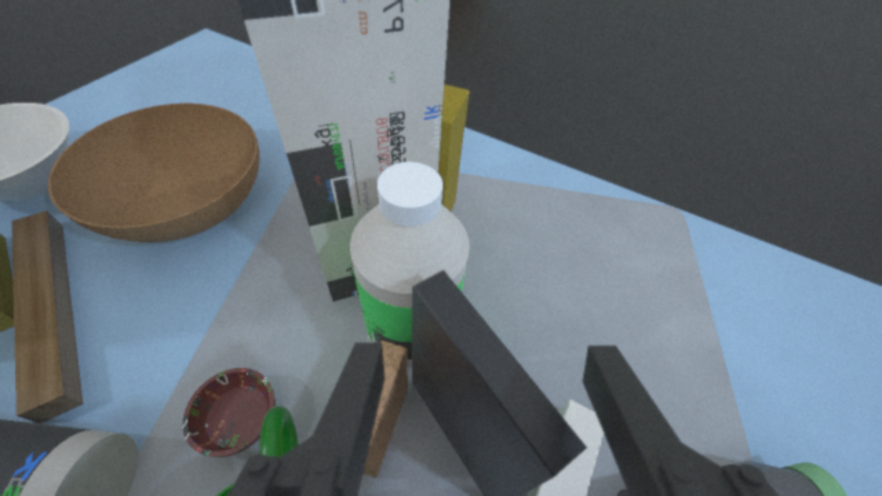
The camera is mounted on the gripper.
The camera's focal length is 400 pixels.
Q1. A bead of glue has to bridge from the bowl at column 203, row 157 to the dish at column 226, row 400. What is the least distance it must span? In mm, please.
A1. 116 mm

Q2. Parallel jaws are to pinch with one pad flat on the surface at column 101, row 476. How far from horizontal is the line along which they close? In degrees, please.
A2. 0 deg

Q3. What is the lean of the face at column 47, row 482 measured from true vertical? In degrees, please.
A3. 89 deg

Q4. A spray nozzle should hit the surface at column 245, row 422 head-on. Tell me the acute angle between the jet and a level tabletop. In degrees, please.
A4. 90 deg

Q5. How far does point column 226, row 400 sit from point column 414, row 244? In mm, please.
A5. 171 mm

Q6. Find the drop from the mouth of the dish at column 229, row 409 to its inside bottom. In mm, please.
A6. 14 mm

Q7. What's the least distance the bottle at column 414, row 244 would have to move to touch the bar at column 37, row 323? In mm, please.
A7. 182 mm

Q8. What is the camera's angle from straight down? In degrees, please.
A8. 37 deg

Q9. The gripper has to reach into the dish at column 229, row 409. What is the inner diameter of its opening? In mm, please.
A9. 46 mm

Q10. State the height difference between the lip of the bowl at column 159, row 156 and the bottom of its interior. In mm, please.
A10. 47 mm

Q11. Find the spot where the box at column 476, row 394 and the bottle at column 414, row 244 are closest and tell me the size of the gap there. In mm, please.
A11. 5 mm

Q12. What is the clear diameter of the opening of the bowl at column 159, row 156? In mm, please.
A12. 148 mm

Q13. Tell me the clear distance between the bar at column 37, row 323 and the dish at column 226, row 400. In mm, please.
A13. 76 mm

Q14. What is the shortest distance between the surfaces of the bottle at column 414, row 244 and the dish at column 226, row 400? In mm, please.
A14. 67 mm

